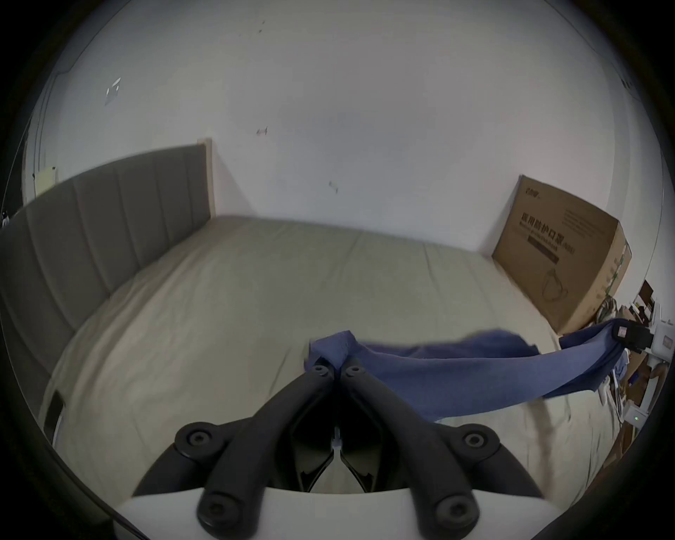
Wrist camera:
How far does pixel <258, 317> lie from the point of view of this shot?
38.3 cm.
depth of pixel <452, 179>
73.4 cm.
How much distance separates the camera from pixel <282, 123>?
66.1 cm.
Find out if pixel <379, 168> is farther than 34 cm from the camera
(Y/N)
Y.
